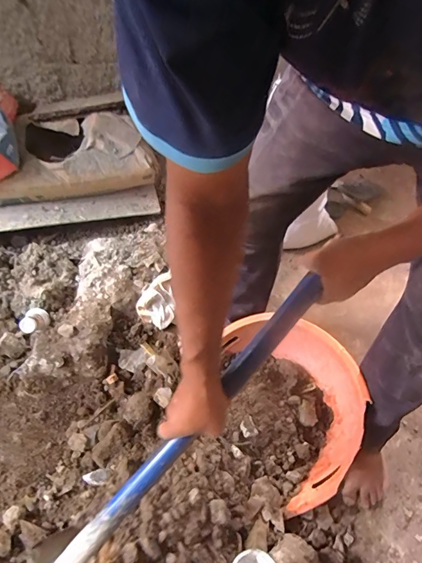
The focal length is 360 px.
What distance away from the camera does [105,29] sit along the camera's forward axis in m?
1.137

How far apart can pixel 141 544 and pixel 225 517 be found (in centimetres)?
16.2

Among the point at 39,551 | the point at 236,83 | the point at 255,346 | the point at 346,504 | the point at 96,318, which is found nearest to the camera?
the point at 236,83

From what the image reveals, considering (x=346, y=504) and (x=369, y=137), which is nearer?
(x=369, y=137)

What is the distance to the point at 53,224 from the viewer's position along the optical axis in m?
1.189

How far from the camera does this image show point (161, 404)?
2.859 ft

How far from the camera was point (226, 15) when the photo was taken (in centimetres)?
20.6

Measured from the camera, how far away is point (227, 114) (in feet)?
0.827

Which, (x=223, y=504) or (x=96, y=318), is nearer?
(x=223, y=504)

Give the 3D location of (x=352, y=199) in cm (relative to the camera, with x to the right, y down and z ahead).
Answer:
(55.5, -31.9, 144.7)

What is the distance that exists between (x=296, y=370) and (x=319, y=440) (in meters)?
0.177

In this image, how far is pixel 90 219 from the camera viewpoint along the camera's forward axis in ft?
3.946

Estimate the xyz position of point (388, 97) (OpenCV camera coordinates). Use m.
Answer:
(0.153, -0.159, 0.321)

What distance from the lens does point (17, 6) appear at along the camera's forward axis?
106.2 cm

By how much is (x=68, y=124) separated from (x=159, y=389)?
0.969m

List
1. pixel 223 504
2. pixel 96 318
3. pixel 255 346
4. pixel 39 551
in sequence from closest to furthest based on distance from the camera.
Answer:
pixel 255 346 < pixel 39 551 < pixel 223 504 < pixel 96 318

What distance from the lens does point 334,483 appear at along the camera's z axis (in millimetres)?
758

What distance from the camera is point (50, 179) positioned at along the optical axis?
1.145 meters

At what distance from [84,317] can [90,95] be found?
0.831 metres

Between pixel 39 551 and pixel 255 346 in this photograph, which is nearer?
pixel 255 346

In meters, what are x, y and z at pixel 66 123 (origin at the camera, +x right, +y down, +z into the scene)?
(-0.505, -0.548, 1.250)

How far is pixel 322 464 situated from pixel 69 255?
0.953 metres

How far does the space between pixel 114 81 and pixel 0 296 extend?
32.60 inches
